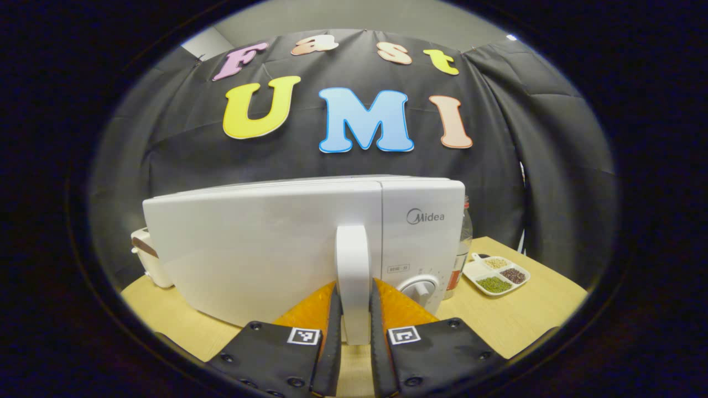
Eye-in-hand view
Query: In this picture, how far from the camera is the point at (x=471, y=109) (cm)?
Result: 63.4 centimeters
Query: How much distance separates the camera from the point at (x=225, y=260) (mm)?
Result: 132 millimeters
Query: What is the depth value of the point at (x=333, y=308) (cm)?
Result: 9.5 centimeters
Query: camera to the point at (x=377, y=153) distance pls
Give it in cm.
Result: 62.3 centimeters
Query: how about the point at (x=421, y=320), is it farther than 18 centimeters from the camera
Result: nope
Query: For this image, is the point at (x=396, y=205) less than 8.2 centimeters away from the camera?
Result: nope
